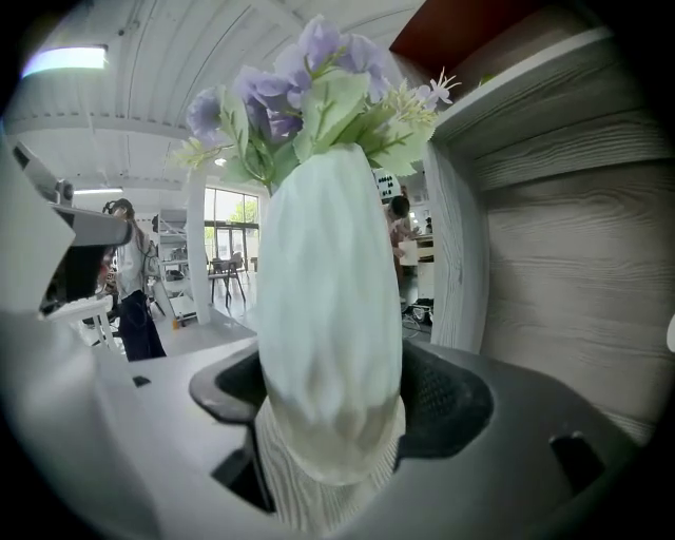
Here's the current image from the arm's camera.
Estimate how far point column 407, row 258 lies from point column 477, row 278 in the physical scene.
Answer:
116.0 cm
please estimate depth for point column 456, row 203
Answer:
16.0 cm
What's the length of the vector from point column 413, row 244 to point column 448, row 344?
Answer:
117.2 cm
point column 477, row 278 further than 40 cm from cam
Answer:
no
Along the viewing direction, how far away is point column 448, row 170?
Answer:
15.4 cm
How far is point column 448, row 344 from me, looking through this camera?
Answer:
17.5 cm
Now find how far point column 199, row 218 is from point column 448, row 170.
Answer:
284.1 cm
how far away is point column 199, row 218 from the camera in this shot
Answer:
186.9 cm
